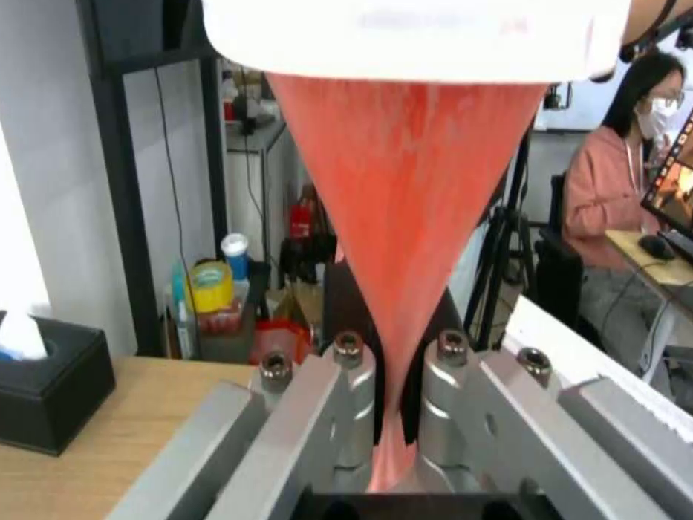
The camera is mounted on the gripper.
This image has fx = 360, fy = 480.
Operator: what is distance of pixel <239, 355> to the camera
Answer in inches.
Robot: Roughly 36.6in
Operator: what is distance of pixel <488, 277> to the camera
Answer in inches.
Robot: Roughly 45.7in
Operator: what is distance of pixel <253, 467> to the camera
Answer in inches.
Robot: Roughly 2.4in
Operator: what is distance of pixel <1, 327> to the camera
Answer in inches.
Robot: Roughly 22.6in
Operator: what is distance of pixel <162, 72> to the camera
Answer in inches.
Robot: Roughly 36.4in
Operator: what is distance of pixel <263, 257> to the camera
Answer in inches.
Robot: Roughly 72.0in
